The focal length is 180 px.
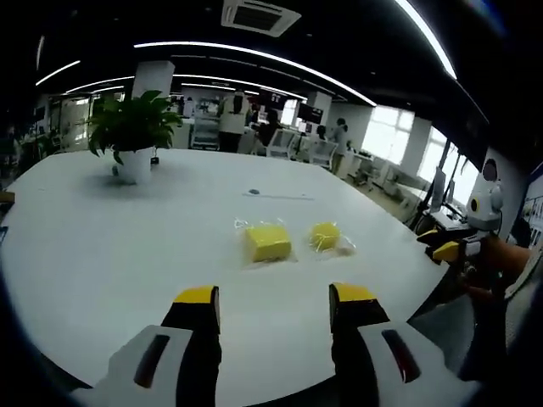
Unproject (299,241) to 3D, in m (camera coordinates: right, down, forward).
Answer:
(0.067, 0.098, 0.463)

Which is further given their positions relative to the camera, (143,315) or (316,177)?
(316,177)

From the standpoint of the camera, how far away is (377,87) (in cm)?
367.1

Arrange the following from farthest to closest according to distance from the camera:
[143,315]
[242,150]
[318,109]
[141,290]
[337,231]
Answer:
1. [318,109]
2. [242,150]
3. [337,231]
4. [141,290]
5. [143,315]

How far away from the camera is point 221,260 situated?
34.0 centimetres

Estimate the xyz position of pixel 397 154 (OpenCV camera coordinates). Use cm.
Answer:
(361.8, -145.2, 424.5)

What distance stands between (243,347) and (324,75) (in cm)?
522.2

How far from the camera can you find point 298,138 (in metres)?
3.881

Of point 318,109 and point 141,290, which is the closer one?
point 141,290

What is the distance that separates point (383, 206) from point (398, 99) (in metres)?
3.124

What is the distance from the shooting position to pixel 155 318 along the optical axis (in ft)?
0.609

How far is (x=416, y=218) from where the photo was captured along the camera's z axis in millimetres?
882

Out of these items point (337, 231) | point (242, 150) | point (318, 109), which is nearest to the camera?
point (337, 231)

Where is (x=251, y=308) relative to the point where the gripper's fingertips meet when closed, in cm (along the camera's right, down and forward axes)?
(-3.6, 12.2, 13.6)

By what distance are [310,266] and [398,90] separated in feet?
17.324

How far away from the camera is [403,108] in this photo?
12.511ft

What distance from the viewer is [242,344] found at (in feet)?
0.645

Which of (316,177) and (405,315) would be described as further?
(316,177)

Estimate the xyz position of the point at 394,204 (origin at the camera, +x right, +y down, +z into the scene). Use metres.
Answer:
(3.052, 0.018, 3.824)

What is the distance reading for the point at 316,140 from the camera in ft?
10.176

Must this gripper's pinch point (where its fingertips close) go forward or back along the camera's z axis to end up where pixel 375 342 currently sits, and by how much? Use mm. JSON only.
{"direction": "back", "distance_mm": 82}

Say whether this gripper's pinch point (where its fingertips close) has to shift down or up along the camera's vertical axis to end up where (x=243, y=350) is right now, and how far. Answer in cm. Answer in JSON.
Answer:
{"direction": "down", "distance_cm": 15.6}

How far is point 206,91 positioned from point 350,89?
4.951 metres

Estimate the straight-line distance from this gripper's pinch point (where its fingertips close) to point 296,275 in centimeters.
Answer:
25.3

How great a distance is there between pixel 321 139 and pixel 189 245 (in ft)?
10.448

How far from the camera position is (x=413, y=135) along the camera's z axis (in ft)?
12.140

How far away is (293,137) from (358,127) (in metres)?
3.948
